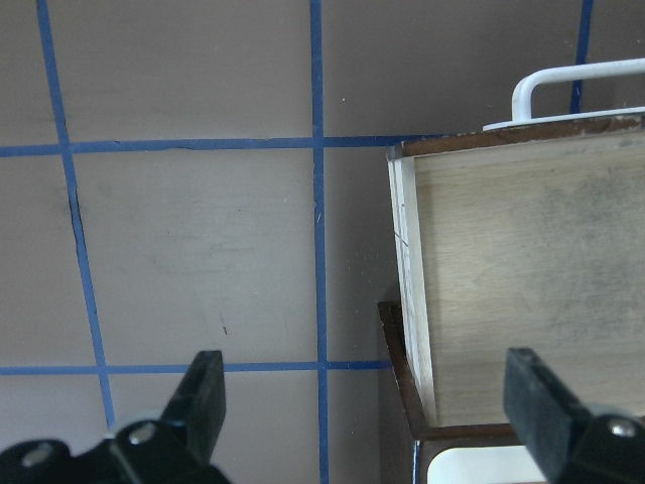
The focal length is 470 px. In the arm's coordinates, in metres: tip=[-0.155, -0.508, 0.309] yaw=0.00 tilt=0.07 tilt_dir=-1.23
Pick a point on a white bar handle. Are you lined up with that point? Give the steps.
White bar handle: at (617, 68)
Spot straight below the gripper: (342, 195)
Error right in the picture ≈ 0.171 m
Error up in the picture ≈ 0.103 m
Picture right, in the arm's axes = (cos(yaw), sin(yaw)) = (cos(0.00), sin(0.00)) = (1.000, 0.000)
Picture up, in the arm's axes = (-sin(yaw), cos(yaw)) = (0.000, 1.000)
Move = error right × picture right + error up × picture up = 0.171 × (1.000, 0.000) + 0.103 × (0.000, 1.000) = (0.171, 0.103) m
New position = tip + move = (-0.155, -0.508) + (0.171, 0.103) = (0.016, -0.405) m
Distance to move = √(0.171² + 0.103²) = 0.200 m
Lined up (within 0.02 m)? 0.200 ≥ 0.02, so no
